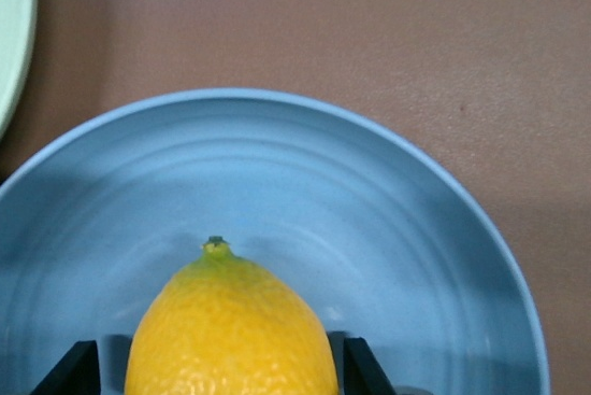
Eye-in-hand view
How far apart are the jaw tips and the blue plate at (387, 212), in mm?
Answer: That's about 82mm.
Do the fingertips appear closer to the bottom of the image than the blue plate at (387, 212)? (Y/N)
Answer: Y.
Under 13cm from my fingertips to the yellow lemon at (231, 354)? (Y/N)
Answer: Y
